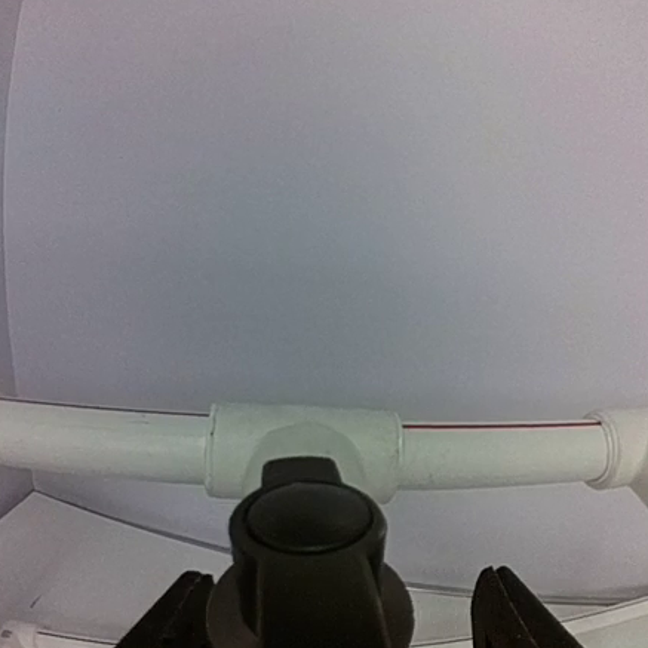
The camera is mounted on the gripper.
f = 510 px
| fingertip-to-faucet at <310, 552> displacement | left 0.5 cm / up 3.2 cm / back 1.4 cm |
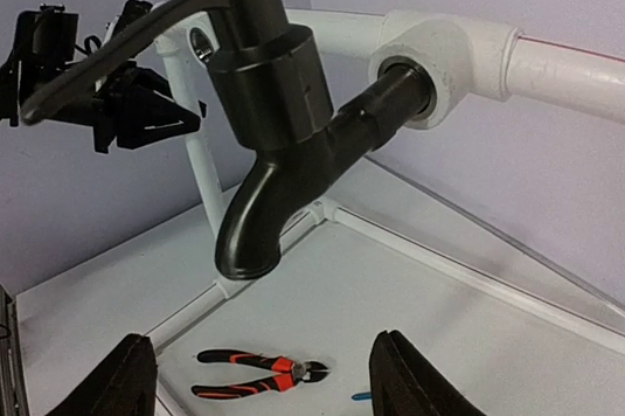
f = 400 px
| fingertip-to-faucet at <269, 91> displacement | right 0.2 cm / up 5.5 cm / forward 4.2 cm |
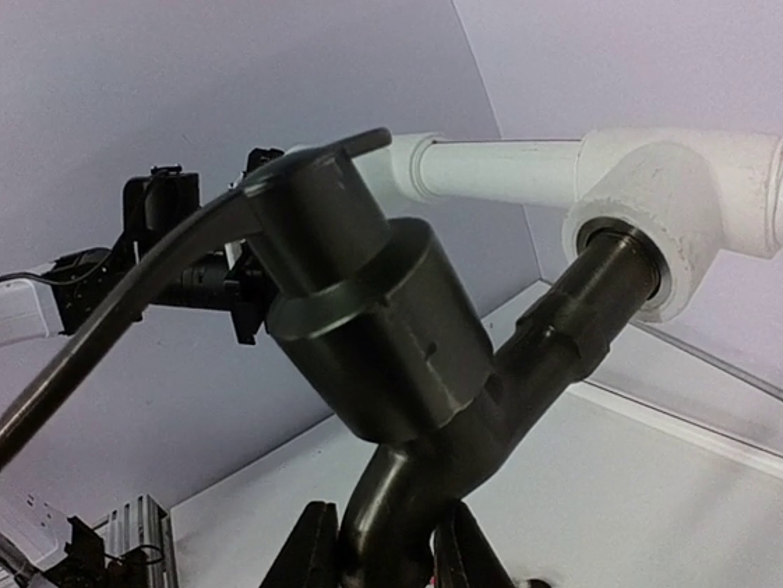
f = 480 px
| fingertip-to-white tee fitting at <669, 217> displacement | right 6.2 cm / up 5.8 cm / forward 3.0 cm |
